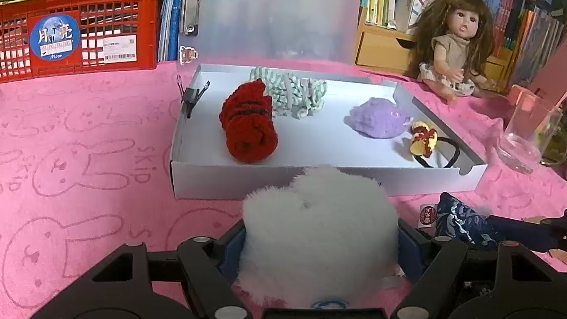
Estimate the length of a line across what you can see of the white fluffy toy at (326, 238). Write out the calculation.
Real span ≈ 6.4 cm
Opposite edges: (246, 233), (398, 243)
Span in pixels = √((398 - 246)² + (243 - 233)²) = 152 px
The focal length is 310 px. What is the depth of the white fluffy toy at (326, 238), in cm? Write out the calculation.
Depth = focal length · real span / span in pixels = 310 · 6.4 / 152 = 13.1 cm
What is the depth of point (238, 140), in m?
0.263
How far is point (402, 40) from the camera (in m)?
0.636
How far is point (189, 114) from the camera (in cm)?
29.7
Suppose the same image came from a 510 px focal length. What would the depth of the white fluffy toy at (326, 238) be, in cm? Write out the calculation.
Depth = focal length · real span / span in pixels = 510 · 6.4 / 152 = 21.5 cm
